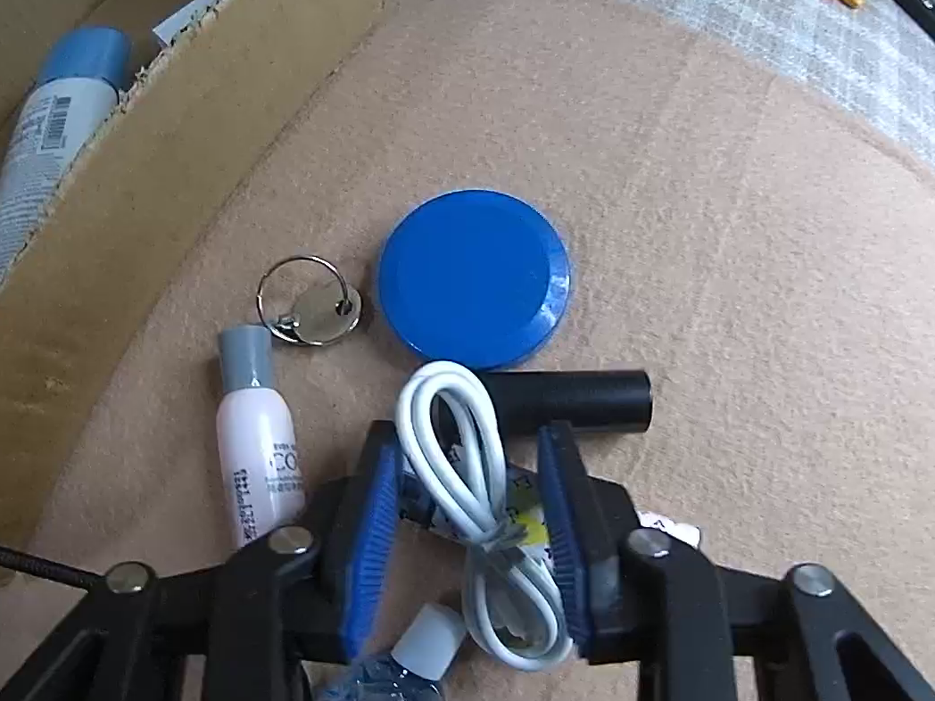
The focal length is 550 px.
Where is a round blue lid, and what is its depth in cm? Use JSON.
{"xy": [475, 291], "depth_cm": 13.8}
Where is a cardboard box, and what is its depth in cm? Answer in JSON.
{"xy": [153, 175], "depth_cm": 11.9}
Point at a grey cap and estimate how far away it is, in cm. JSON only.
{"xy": [246, 358], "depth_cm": 13.3}
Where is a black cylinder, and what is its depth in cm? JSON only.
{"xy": [581, 399], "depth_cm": 12.8}
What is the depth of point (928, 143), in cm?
16.9
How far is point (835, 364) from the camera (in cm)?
14.0
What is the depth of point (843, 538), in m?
0.123
